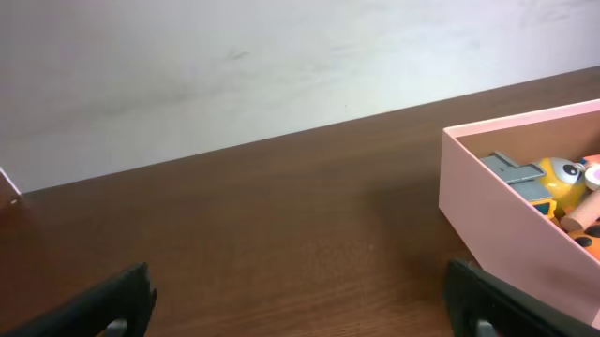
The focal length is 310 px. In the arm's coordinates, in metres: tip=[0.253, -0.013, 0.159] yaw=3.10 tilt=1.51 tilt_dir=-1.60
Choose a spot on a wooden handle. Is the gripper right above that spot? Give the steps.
Wooden handle: at (582, 218)
Spot straight below the gripper: below the image
Error right in the image: about 0.205 m
Error up in the image: about 0.123 m
Image right, in the arm's axes = (cos(yaw), sin(yaw)) = (cos(3.10), sin(3.10)) = (-0.999, 0.042)
Image up, in the arm's axes = (-sin(yaw), cos(yaw)) = (-0.042, -0.999)
Move = error right * image right + error up * image up = 0.205 * (-0.999, 0.042) + 0.123 * (-0.042, -0.999) = (-0.210, -0.114) m
Goal = tip + move = (0.253, -0.013) + (-0.210, -0.114) = (0.043, -0.127) m
Length of the move = sqrt((-0.210)^2 + (-0.114)^2) = 0.239 m
Lined up (within 0.02 m)? 0.239 >= 0.02, so no
